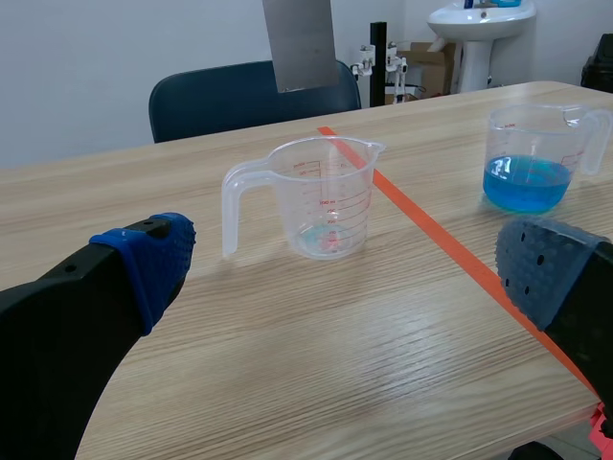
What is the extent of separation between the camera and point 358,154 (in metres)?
0.337

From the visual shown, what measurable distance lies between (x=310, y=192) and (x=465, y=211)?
0.195 m

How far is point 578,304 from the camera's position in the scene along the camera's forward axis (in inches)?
3.43

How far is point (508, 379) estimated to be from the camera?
228 millimetres

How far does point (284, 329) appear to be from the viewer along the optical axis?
0.905 feet

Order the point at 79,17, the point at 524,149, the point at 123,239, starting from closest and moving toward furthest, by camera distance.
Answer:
the point at 123,239 < the point at 524,149 < the point at 79,17

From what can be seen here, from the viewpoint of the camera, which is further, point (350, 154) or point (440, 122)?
point (440, 122)

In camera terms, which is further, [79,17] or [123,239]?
[79,17]

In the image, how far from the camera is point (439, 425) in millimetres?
208

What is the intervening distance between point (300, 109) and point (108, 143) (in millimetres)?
658

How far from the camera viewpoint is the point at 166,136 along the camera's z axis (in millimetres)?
734

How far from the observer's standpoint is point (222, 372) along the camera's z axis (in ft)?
0.814

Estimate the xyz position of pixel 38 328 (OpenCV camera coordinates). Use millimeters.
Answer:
(-46, 15, 63)

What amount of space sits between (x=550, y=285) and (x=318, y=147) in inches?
11.10

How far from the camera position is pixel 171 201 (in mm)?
459

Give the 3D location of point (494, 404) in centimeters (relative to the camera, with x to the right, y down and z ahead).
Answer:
(10.7, 9.7, 21.6)

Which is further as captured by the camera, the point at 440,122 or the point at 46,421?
the point at 440,122

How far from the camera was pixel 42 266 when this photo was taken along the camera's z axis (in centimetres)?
36.2

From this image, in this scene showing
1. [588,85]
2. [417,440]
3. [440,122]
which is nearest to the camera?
[417,440]

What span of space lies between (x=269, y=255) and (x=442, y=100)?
573mm

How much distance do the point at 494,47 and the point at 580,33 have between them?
465 millimetres

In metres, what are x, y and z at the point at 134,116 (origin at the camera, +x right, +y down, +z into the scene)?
(-0.532, -0.365, 1.135)

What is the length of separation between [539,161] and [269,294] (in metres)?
0.274
